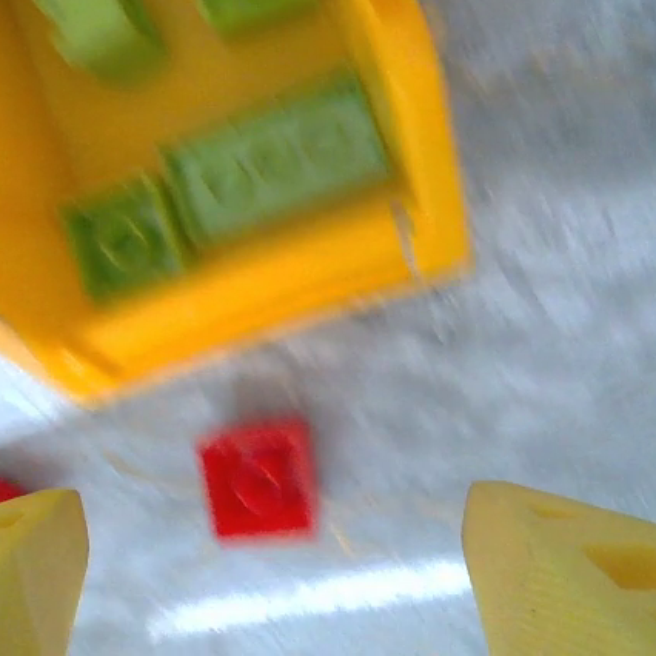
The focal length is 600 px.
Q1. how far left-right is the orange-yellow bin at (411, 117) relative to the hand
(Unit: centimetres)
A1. 2.7 centimetres right

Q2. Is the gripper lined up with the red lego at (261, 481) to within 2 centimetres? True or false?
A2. false

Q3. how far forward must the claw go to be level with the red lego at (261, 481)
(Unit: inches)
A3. 2.7 inches

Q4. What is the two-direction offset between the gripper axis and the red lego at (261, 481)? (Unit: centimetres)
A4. 0.3 centimetres left and 5.8 centimetres down

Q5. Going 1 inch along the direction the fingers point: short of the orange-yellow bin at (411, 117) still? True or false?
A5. true

